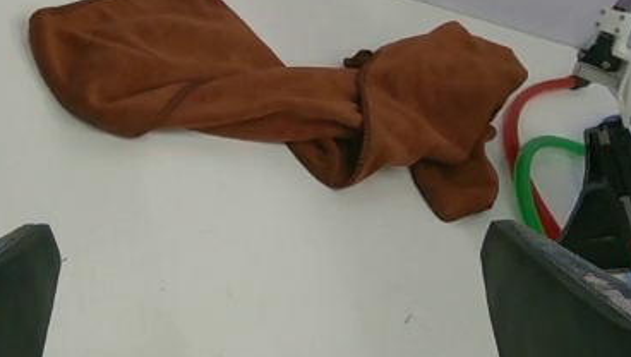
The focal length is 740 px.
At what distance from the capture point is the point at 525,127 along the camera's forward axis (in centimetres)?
73.2

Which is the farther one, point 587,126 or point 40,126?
point 587,126

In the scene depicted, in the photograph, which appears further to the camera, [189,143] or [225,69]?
[225,69]

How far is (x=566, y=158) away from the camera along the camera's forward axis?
73.1 cm

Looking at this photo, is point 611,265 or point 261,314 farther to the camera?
point 611,265

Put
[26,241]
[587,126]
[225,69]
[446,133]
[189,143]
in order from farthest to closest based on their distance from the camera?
1. [587,126]
2. [446,133]
3. [225,69]
4. [189,143]
5. [26,241]

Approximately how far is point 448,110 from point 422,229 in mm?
120

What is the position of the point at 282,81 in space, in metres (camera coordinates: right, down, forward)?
(-0.024, -0.068, 0.517)

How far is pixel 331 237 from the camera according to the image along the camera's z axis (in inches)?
18.73

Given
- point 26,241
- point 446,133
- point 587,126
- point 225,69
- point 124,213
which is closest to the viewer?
point 26,241

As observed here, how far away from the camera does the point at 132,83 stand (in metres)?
0.450

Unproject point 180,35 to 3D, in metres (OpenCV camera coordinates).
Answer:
(-0.095, -0.101, 0.513)

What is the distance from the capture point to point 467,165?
0.594 m

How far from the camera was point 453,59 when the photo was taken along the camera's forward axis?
62.1 cm

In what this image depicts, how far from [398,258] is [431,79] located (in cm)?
17.6

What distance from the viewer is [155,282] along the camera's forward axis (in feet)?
1.250

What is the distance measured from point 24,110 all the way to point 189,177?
4.02 inches

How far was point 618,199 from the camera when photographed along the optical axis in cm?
49.8

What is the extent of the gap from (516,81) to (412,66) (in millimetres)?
98

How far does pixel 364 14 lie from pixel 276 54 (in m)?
0.162

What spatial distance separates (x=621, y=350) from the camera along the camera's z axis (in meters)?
0.093

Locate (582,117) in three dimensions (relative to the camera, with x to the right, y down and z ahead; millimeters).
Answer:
(292, -68, 826)

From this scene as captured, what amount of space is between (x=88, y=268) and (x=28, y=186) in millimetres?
56
